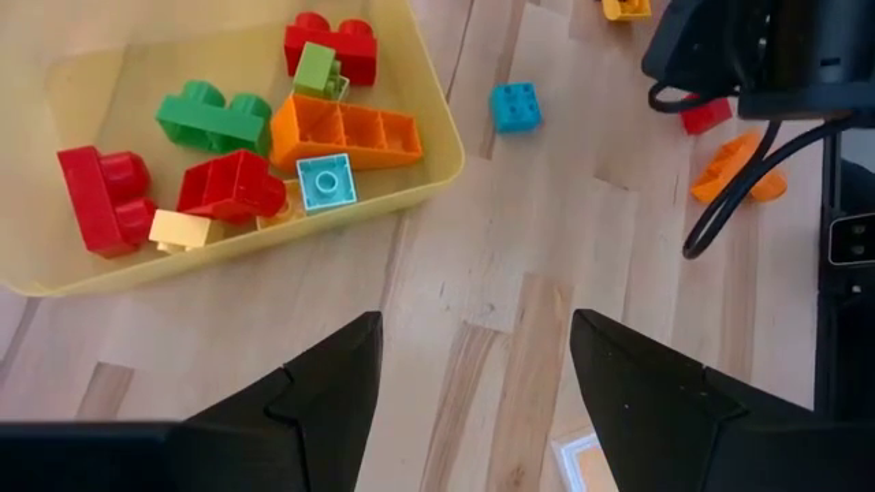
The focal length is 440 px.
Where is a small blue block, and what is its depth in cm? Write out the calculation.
Position in the image: (514, 108)
Opposite edges: (512, 83), (517, 131)
Span in pixels = √((517 − 512)² + (131 − 83)²) = 48 px
True span ≈ 3.7 cm
Distance from the camera = focal length × true span / span in pixels = 440 × 3.7 / 48 = 33.9 cm
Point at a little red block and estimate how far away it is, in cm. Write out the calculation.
Position in the image: (233, 192)
Opposite edges: (185, 174), (285, 197)
Span in pixels = √((285 − 185)² + (197 − 174)²) = 103 px
True span ≈ 6.6 cm
Distance from the camera = focal length × true span / span in pixels = 440 × 6.6 / 103 = 28.2 cm
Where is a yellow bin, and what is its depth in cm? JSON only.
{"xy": [99, 55], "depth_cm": 30.9}
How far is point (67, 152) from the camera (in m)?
0.266
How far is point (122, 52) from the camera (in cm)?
31.2
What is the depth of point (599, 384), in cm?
9.2
